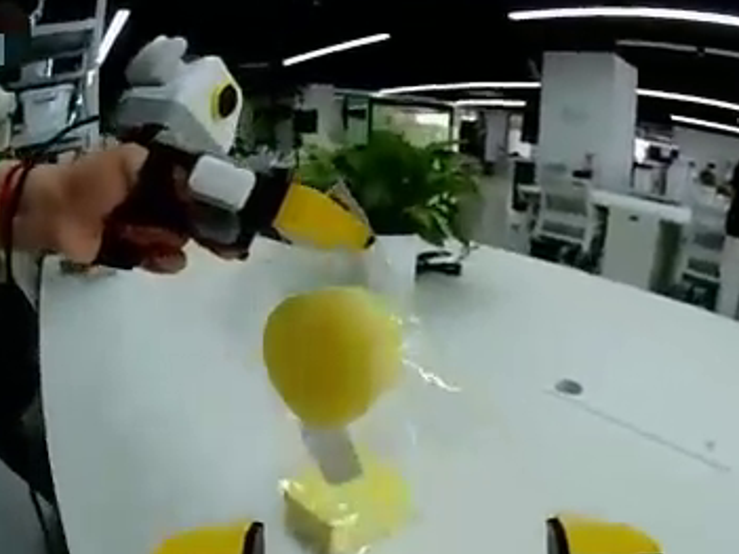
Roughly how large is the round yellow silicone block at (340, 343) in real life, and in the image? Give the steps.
Physical span ≈ 7.9 cm
Edge pixels: (277, 393), (385, 309)
Span in pixels = √((385 − 277)² + (393 − 309)²) = 137 px
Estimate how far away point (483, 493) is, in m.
0.403
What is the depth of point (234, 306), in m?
0.838
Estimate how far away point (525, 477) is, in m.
0.424
